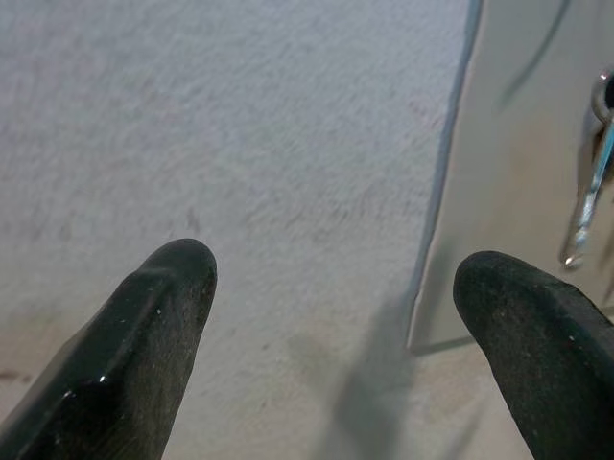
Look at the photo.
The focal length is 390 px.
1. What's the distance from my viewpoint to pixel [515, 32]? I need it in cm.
17.4 cm
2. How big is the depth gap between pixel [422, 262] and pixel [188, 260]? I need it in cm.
11.3 cm
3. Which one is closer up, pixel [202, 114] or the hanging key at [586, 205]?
pixel [202, 114]
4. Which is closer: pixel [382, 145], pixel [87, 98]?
pixel [87, 98]
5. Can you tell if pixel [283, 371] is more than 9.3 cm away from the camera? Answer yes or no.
yes
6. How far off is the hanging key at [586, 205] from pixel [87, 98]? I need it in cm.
27.0 cm
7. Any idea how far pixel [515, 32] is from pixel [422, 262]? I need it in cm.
11.4 cm
